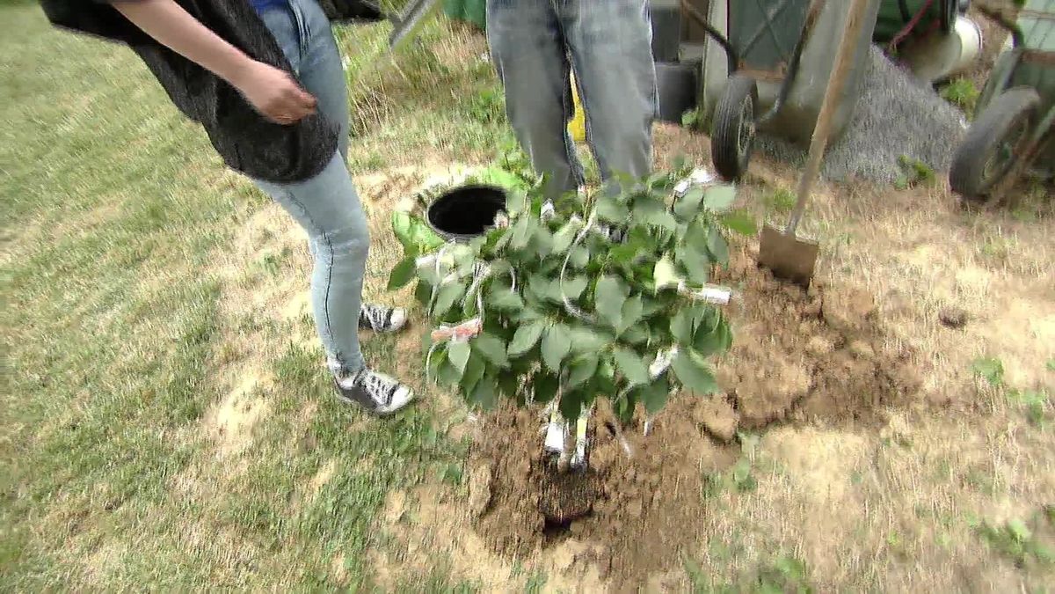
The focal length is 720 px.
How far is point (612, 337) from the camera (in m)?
1.456
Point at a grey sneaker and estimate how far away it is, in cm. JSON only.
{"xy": [374, 392], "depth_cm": 238.3}
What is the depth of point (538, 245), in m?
1.507
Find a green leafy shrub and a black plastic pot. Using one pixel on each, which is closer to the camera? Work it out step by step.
Green leafy shrub: pixel (579, 297), depth ≈ 151.8 cm
Black plastic pot: pixel (465, 211), depth ≈ 230.0 cm
Comparison: 151.8 < 230.0
Closer: green leafy shrub
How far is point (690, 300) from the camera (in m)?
1.505
